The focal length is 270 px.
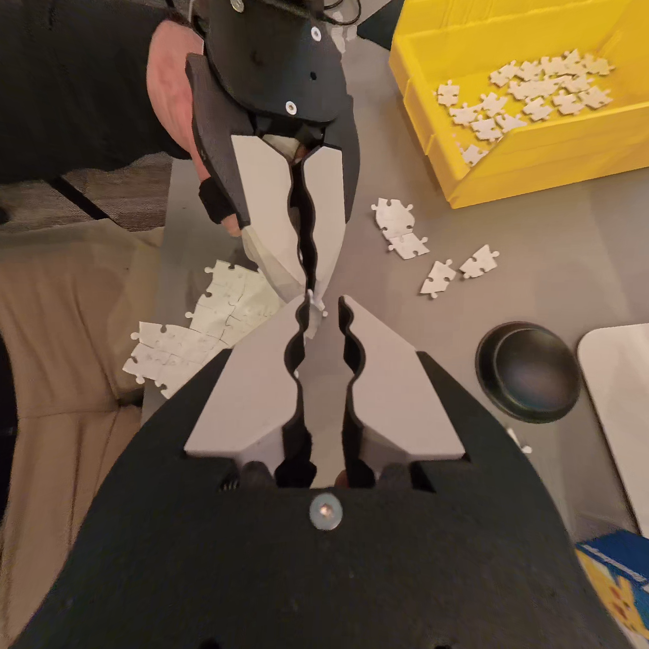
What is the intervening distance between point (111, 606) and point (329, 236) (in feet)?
0.51

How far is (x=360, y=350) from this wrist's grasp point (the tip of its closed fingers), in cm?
6.2

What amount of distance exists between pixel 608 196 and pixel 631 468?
10.77 inches

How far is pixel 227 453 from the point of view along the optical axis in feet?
0.21

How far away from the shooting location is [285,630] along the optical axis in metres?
0.04

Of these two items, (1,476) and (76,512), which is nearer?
(1,476)

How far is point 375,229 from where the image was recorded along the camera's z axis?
11.54 inches

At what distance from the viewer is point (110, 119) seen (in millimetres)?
188

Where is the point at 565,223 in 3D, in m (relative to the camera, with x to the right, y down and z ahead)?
(0.256, -0.107, 0.289)

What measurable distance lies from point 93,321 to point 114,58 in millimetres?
246

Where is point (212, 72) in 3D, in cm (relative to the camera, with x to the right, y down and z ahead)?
(-5.0, -11.3, 12.2)

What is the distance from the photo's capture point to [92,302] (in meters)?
0.30

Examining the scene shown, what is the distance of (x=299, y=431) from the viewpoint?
0.07 m

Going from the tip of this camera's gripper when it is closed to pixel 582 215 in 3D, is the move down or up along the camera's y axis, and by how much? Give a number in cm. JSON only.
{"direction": "up", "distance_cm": 10.2}

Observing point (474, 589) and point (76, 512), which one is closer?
point (474, 589)

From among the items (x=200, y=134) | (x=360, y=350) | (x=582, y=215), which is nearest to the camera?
(x=360, y=350)

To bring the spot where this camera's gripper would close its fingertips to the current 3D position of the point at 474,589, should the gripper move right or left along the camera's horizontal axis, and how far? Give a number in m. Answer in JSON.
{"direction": "right", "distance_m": 0.022}

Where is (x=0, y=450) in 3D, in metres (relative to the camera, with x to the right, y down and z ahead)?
(-0.277, 0.108, 0.233)

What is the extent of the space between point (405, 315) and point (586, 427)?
0.18 m

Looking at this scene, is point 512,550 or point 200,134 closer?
point 512,550

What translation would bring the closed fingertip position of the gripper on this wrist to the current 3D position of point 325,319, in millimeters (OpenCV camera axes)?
(1, 10, 115)

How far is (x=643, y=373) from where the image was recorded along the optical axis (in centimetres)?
24.2

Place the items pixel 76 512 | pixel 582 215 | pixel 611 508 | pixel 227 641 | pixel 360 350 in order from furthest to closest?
pixel 582 215 > pixel 76 512 > pixel 611 508 > pixel 360 350 > pixel 227 641

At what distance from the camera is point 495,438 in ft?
0.22

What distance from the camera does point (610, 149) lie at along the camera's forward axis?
0.25m

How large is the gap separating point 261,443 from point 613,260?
0.38 metres

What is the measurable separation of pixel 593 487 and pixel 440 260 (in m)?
0.23
